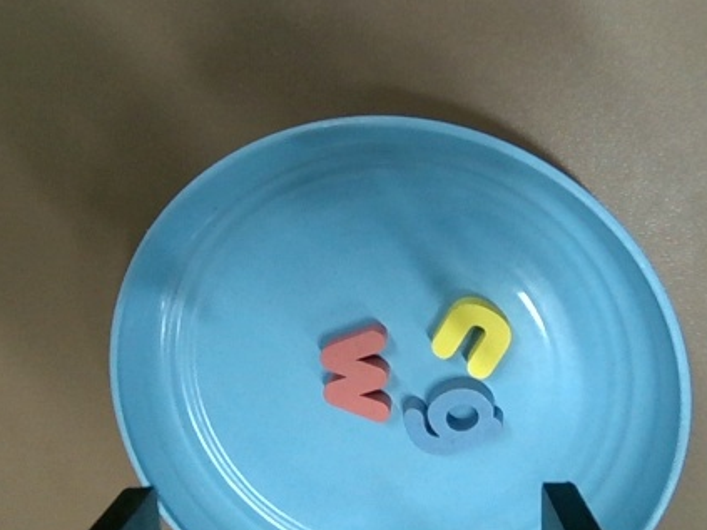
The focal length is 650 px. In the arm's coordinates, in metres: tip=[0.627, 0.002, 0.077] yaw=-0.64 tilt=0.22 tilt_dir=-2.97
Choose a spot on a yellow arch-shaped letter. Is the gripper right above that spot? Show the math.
Yellow arch-shaped letter: pixel (470, 313)
Going straight down, the gripper lands at: (393, 368)
Error right in the image ≈ 0.028 m
Error up in the image ≈ 0.023 m
Image right, in the arm's axes = (cos(yaw), sin(yaw)) = (cos(-0.64), sin(-0.64)) = (0.802, -0.597)
Image up, in the arm's axes = (-sin(yaw), cos(yaw)) = (0.597, 0.802)
Move = error right × image right + error up × image up = 0.028 × (0.802, -0.597) + 0.023 × (0.597, 0.802) = (0.036, 0.002) m
New position = tip + move = (0.627, 0.002) + (0.036, 0.002) = (0.663, 0.004) m
Distance to move = √(0.036² + 0.002²) = 0.036 m
Lined up (within 0.02 m)? 0.036 ≥ 0.02, so no
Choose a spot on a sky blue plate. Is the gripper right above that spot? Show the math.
Sky blue plate: pixel (333, 228)
Going straight down, the gripper lands at: (393, 368)
Error right in the image ≈ -0.020 m
Error up in the image ≈ 0.051 m
Image right, in the arm's axes = (cos(yaw), sin(yaw)) = (cos(-0.64), sin(-0.64)) = (0.802, -0.597)
Image up, in the arm's axes = (-sin(yaw), cos(yaw)) = (0.597, 0.802)
Move = error right × image right + error up × image up = -0.020 × (0.802, -0.597) + 0.051 × (0.597, 0.802) = (0.014, 0.053) m
New position = tip + move = (0.627, 0.002) + (0.014, 0.053) = (0.641, 0.055) m
Distance to move = √(0.014² + 0.053²) = 0.055 m
Lined up (within 0.02 m)? 0.055 ≥ 0.02, so no
